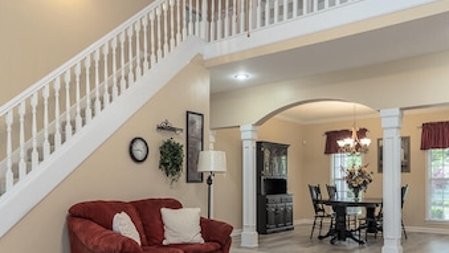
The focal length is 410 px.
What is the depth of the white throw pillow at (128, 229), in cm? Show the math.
Edges: (115, 214), (141, 245)
Physical span: about 37.8 cm
Span in pixels = sqrt((141 - 115)^2 + (245 - 214)^2) = 40 px
Depth = focal length * physical span / span in pixels = 410 * 37.8 / 40 = 387.4 cm
